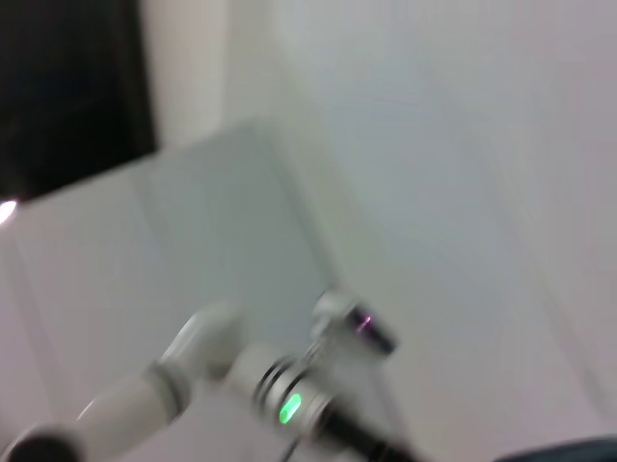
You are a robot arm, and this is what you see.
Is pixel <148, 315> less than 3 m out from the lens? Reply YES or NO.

YES.

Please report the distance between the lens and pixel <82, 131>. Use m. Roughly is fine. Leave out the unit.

4.0

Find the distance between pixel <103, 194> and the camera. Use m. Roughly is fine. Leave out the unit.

1.5

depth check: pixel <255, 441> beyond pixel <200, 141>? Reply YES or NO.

NO.

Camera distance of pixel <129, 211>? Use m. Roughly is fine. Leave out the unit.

1.5

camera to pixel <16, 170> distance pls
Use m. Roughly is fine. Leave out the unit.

3.8

